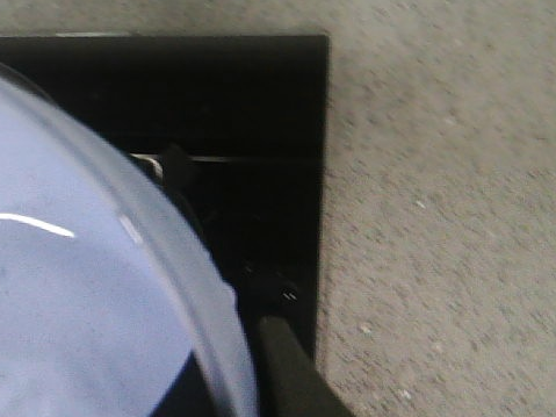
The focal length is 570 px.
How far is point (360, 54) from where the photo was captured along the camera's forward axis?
36.4 cm

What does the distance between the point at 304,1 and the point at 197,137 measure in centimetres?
11.4

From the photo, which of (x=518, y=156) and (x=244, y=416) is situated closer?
(x=244, y=416)

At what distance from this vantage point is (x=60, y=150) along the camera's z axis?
0.15m

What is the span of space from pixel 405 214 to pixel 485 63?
0.10 m

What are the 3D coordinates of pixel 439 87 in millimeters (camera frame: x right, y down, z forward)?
(98, -73, 353)

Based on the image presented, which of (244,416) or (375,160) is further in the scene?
(375,160)

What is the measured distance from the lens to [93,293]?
0.503 feet

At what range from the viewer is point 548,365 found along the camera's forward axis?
1.020 feet

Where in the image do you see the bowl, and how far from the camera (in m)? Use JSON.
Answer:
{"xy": [22, 328], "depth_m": 0.157}

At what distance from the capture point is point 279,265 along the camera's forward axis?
337 mm

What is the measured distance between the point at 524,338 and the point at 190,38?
0.27 meters

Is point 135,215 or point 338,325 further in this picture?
point 338,325

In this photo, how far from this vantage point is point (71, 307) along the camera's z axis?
0.15 meters

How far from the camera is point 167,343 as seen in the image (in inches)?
5.69

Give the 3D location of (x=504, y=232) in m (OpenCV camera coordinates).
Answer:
(0.127, 0.014, 0.329)

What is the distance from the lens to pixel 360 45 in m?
0.36
